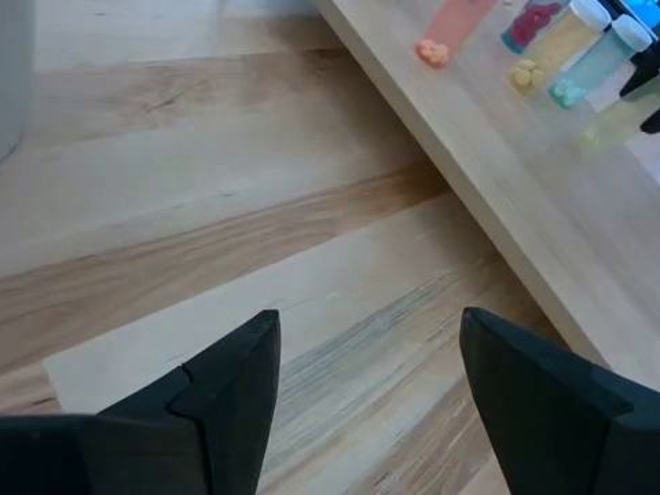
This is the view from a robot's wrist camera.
In the camera's picture, would you move the gripper up or down to point at the bottle @ 626,40?
Options: down | up
up
Advance the TCP 40 centimetres along its approach direction: would it remain short of the bottle @ 626,40?
Options: Yes | No
No
Is the target, the bottle @ 626,40, left or right of where the fingers are?
Options: left | right
right
